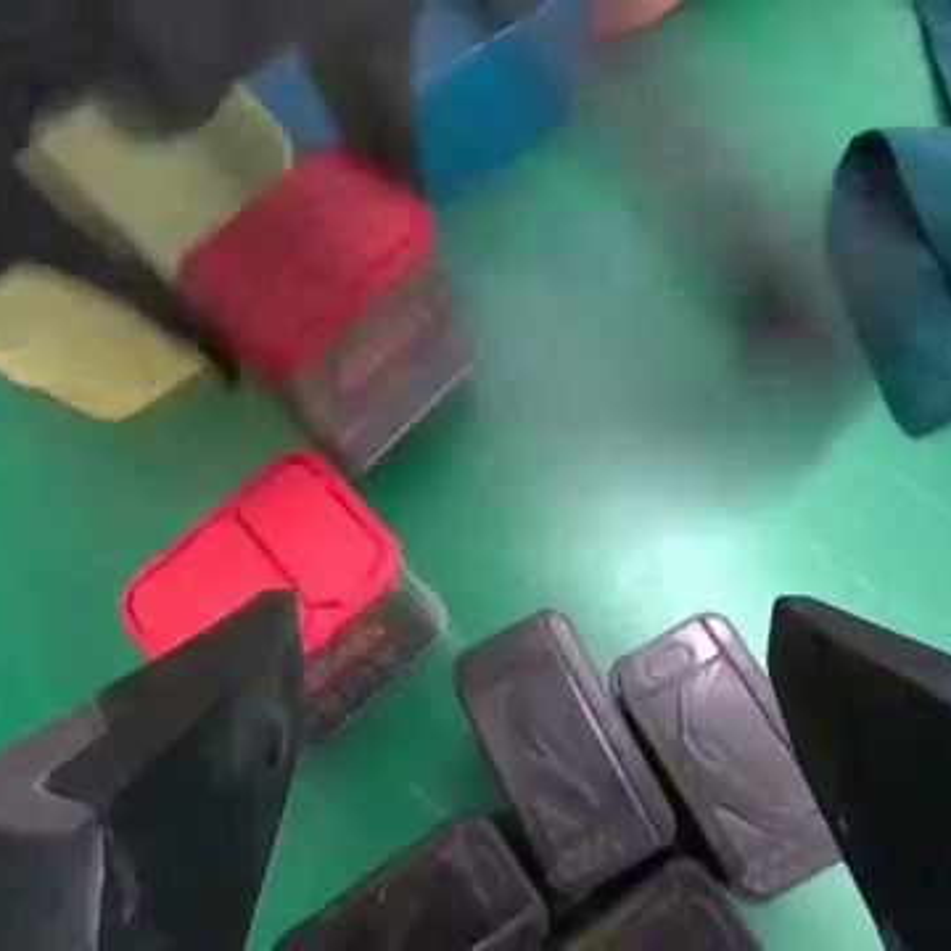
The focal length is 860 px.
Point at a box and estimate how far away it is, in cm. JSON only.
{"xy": [313, 281], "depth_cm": 21.8}
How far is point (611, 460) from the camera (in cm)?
30.3
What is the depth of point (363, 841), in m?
0.27
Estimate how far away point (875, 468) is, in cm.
28.8
